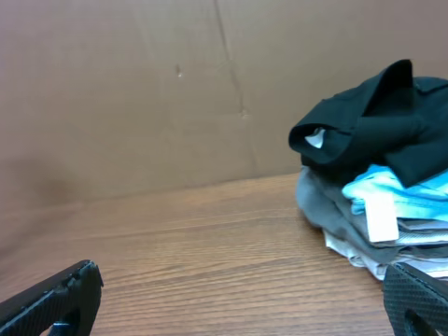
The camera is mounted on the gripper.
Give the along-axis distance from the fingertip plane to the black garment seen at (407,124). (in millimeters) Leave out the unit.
245
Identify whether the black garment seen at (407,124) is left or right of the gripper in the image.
right
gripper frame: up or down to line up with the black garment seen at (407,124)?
down
